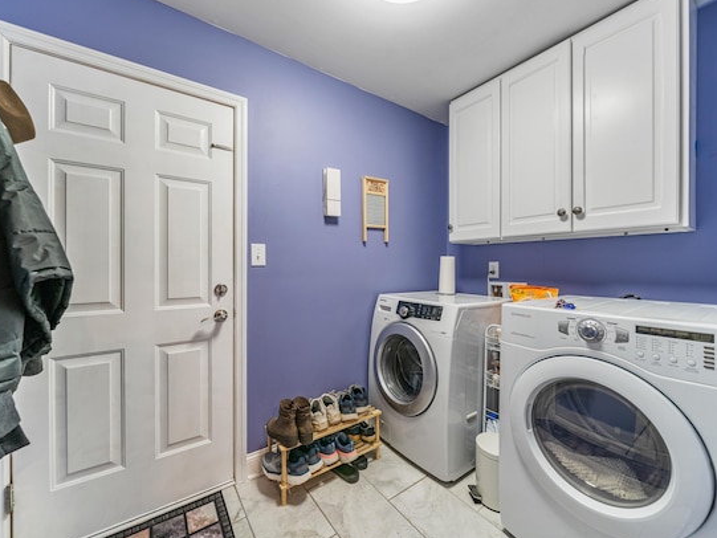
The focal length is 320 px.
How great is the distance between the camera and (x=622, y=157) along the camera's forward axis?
1.34 m

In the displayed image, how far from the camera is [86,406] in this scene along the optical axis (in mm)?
1292

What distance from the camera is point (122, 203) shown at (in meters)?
1.33

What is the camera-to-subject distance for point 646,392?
35.5 inches

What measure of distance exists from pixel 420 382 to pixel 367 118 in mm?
1669

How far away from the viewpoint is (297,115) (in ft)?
5.80

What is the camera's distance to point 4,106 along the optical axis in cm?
80

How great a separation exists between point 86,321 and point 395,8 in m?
1.84

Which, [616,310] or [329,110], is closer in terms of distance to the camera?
[616,310]

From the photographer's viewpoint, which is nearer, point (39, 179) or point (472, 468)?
point (39, 179)

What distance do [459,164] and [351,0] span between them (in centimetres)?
108

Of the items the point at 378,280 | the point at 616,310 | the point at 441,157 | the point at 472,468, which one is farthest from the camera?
the point at 441,157

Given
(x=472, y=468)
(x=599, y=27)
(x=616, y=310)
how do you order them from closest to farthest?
1. (x=616, y=310)
2. (x=599, y=27)
3. (x=472, y=468)

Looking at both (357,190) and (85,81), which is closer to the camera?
(85,81)

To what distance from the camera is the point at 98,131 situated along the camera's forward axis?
1.28 metres

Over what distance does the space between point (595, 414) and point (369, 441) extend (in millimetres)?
1144

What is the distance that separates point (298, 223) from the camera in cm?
179

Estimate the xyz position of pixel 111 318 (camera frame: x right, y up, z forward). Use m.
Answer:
(-1.01, -0.20, 1.32)

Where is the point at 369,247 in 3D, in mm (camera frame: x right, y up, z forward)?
(73, 145, 2061)

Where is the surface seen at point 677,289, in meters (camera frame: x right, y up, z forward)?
(1.48, -0.09, 1.43)

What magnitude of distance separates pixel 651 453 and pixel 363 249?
1545 millimetres

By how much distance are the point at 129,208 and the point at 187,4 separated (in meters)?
0.95

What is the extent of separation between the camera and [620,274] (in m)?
1.60
